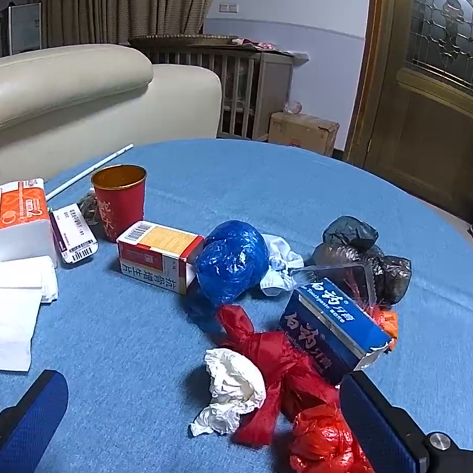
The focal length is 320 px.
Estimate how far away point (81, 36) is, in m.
2.69
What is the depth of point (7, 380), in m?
0.24
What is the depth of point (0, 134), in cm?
43.6
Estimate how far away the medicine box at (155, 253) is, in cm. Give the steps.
Real span ≈ 6.5 cm
Edge pixels: (148, 283), (163, 225)
Apparent span = √((163 - 148)² + (283 - 225)²) = 60 px
Distance = focal length · real span / apparent span = 320 · 6.5 / 60 = 34.7 cm
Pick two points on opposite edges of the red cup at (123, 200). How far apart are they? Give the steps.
Real span ≈ 5.9 cm
Edge pixels: (97, 207), (144, 196)
Apparent span = √((144 - 97)² + (207 - 196)²) = 48 px
